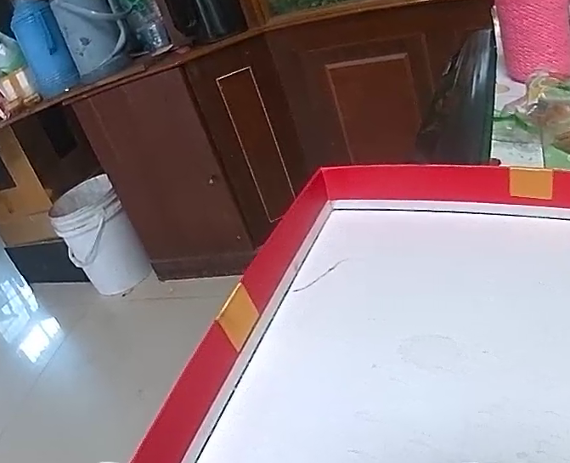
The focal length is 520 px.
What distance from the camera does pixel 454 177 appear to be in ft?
0.932

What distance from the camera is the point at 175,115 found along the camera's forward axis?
4.639 ft

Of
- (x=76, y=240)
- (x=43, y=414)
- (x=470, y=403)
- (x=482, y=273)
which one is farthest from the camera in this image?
(x=76, y=240)

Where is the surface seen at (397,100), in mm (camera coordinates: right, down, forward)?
(301, -363, 1377)

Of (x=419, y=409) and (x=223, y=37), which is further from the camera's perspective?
(x=223, y=37)

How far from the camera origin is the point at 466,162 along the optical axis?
1.184 ft

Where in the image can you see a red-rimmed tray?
(533,181)

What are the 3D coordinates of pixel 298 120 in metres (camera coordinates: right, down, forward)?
(0.039, -0.327, 1.511)

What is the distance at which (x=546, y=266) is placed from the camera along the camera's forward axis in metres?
0.236

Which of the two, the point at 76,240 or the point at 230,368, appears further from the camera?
the point at 76,240

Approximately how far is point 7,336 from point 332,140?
1453 mm

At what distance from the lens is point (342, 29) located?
131.0cm

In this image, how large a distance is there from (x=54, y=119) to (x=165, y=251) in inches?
28.18

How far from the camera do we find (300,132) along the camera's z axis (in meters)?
1.535

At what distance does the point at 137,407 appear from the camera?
4.322ft

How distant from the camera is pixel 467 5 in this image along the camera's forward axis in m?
1.169

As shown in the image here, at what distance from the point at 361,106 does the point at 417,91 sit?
164 millimetres

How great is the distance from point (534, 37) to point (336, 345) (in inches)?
15.47
